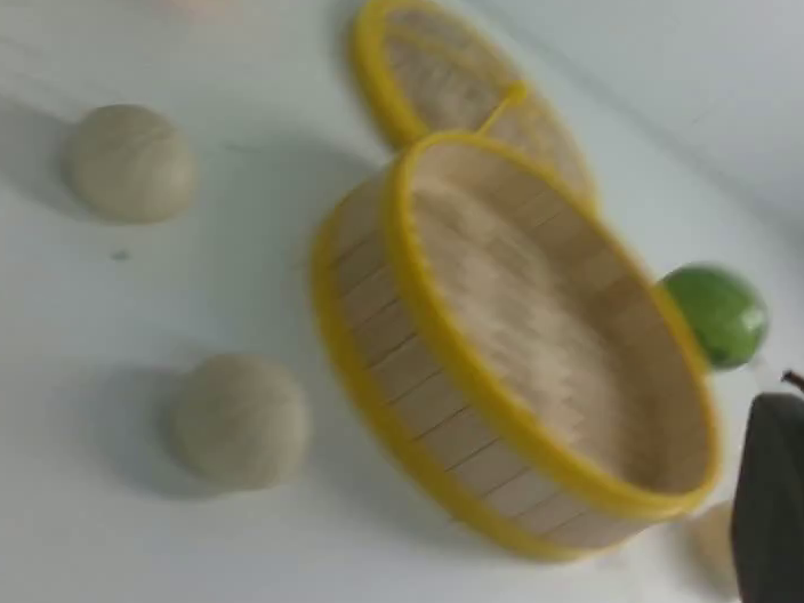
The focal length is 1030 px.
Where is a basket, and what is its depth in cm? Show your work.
Location: (398, 372)
Endpoints: (383, 174), (640, 531)
Size in the image = √((640 − 383)² + (531 − 174)²) = 440 px
Physical size ≈ 19.1 cm
Depth = focal length × physical size ÷ size in the image = 1030 × 19.1 ÷ 440 = 44.7 cm
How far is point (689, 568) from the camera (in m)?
0.555
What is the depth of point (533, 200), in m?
0.577
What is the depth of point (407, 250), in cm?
42.2
